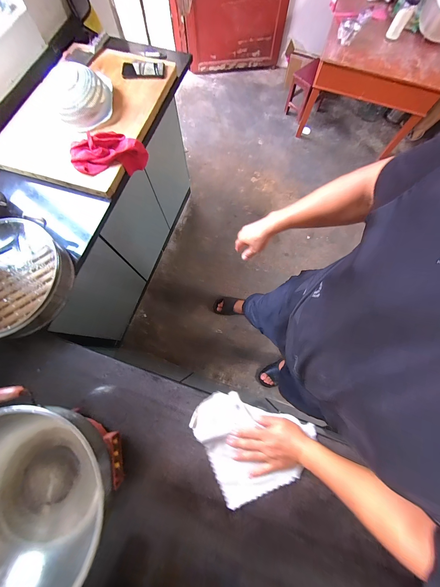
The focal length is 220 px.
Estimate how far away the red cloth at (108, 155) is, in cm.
75.2
